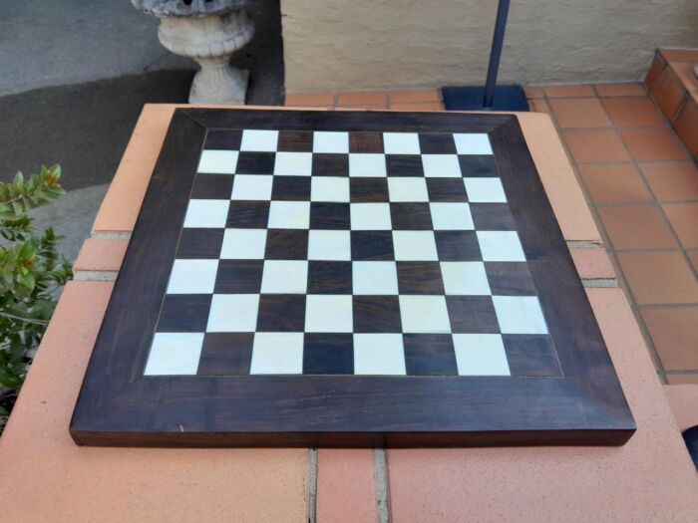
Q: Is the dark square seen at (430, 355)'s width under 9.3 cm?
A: Yes
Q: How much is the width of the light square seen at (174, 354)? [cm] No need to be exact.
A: It's about 4 cm across.
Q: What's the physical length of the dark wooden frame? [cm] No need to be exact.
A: Best guess, 46 cm.
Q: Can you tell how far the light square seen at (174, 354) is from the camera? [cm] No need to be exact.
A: About 82 cm.
